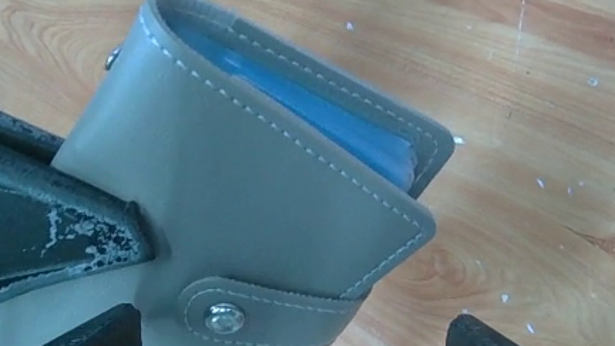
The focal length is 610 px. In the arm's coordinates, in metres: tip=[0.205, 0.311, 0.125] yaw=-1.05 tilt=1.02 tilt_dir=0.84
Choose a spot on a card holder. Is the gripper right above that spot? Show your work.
Card holder: pixel (232, 133)
Going straight down, the gripper lands at: (293, 321)
Offset right in the image ≈ 0.005 m (measured in the arm's xy plane; from this camera angle, the point appears left of the landing spot)
Offset up in the image ≈ 0.039 m
Image right, in the arm's axes = (cos(yaw), sin(yaw)) = (cos(-1.05), sin(-1.05)) = (0.498, -0.867)
Image up, in the arm's axes = (-sin(yaw), cos(yaw)) = (0.867, 0.498)
Move = offset right × image right + offset up × image up = 0.005 × (0.498, -0.867) + 0.039 × (0.867, 0.498) = (0.036, 0.015) m
Target = tip + move = (0.205, 0.311) + (0.036, 0.015) = (0.241, 0.326) m
Length of the move = √(0.036² + 0.015²) = 0.039 m
Lined up (within 0.02 m)? 0.039 ≥ 0.02, so no
